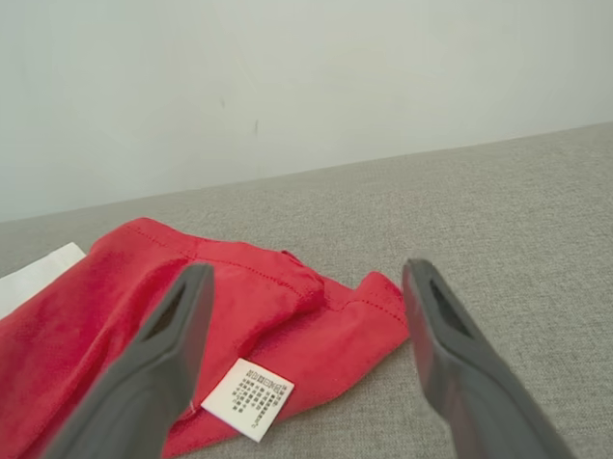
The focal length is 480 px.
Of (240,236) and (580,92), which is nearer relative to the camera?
(240,236)

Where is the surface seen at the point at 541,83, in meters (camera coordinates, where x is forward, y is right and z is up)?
(0.566, 0.281, 0.175)

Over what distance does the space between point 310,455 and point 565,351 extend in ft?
0.388

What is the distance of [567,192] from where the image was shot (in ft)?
1.004

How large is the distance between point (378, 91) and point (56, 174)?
0.457m

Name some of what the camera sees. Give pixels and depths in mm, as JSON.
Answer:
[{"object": "label", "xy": [248, 397], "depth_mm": 193}]

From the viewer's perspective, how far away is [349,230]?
1.037ft

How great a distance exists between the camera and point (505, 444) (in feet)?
0.219

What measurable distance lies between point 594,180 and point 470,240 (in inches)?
4.40

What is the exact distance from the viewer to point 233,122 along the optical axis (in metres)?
0.623

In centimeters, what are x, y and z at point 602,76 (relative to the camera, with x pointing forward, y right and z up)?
(55.5, 35.2, 18.2)

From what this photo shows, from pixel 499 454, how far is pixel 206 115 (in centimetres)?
60.5

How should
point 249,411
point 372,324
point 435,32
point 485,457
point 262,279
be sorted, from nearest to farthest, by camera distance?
point 485,457, point 249,411, point 372,324, point 262,279, point 435,32

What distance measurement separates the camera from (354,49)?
1.869ft

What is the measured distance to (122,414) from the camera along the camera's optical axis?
0.235 ft

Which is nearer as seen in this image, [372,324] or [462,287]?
[372,324]

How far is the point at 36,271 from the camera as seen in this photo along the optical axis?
32.4cm

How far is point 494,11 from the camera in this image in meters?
0.537
